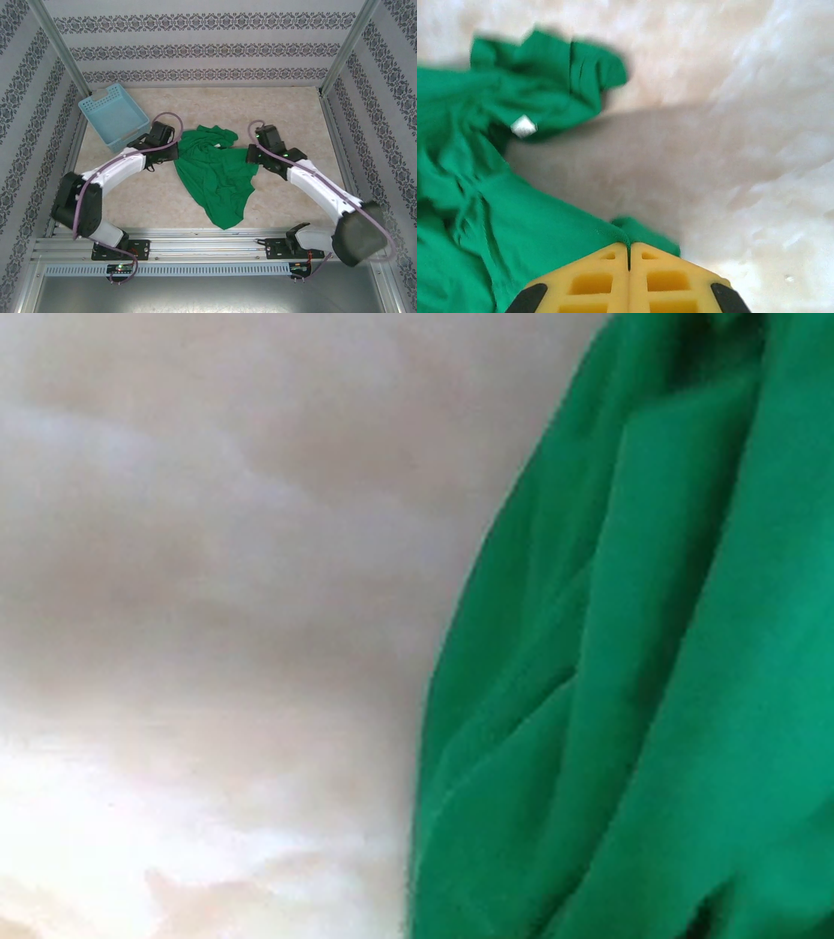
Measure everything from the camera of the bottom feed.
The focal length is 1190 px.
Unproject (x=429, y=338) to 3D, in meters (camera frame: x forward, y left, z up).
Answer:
(0.191, -0.002, 0.046)

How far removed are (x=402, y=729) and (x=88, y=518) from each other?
0.06 m

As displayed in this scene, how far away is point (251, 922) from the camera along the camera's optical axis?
181 millimetres

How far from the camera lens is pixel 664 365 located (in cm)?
15.9

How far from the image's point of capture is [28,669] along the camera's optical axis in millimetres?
179

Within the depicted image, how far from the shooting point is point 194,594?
18.3 cm

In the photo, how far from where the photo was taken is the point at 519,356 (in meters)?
0.19

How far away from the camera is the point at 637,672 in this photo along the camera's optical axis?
12.2cm

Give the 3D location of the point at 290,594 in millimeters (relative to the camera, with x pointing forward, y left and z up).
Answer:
(185, 19, 5)

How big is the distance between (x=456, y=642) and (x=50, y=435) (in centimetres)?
6.8

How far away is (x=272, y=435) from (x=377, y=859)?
6.7 cm

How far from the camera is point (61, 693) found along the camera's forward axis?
17.9 centimetres

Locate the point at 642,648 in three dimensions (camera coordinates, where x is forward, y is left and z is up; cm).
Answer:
(12.3, -2.4, -0.2)

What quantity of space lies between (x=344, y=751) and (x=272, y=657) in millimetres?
18

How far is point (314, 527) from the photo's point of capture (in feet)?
0.61

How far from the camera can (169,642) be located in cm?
18.2

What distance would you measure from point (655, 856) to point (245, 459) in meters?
0.10

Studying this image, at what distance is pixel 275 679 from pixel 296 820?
2.2cm
